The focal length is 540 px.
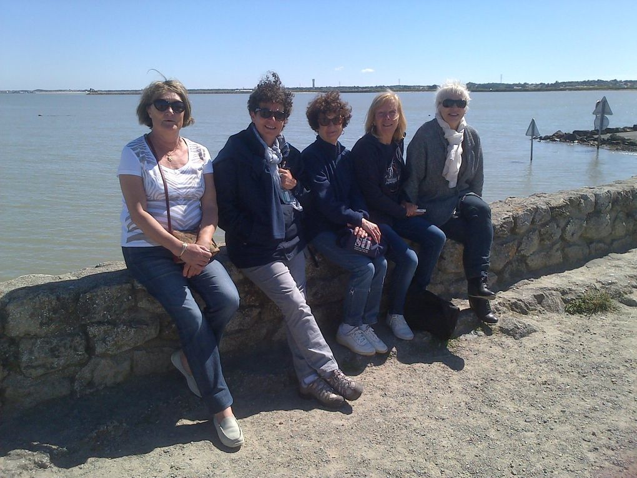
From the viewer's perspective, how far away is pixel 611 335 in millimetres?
3938

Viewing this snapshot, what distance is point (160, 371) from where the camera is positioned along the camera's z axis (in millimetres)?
3213

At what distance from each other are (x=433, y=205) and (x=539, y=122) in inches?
1830

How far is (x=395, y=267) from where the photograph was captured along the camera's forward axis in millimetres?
3984

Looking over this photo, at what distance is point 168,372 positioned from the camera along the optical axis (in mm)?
3230

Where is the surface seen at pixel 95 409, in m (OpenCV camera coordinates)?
(-1.20, 0.92, 2.91)

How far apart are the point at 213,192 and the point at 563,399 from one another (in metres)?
2.39

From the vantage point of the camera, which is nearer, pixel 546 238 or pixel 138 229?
pixel 138 229

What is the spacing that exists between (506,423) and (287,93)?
2.31m

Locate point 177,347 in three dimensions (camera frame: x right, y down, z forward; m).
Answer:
(-0.84, 0.65, 3.24)

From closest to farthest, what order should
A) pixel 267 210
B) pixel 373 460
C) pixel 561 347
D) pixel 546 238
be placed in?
pixel 373 460 < pixel 267 210 < pixel 561 347 < pixel 546 238

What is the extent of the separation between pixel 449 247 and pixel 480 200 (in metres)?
0.46

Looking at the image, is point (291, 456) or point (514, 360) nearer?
point (291, 456)

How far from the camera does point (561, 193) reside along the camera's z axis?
5.29m

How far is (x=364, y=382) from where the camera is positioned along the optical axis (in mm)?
3336

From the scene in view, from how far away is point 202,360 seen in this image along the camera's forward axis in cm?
281

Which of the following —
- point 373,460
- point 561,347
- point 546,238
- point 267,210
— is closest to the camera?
point 373,460

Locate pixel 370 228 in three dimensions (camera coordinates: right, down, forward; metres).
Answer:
(0.35, -0.07, 3.61)

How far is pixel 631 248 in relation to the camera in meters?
5.51

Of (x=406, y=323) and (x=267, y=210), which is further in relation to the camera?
(x=406, y=323)

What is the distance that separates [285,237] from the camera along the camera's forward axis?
331 centimetres

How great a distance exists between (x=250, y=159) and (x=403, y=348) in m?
1.67

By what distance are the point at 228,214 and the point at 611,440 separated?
7.93 ft
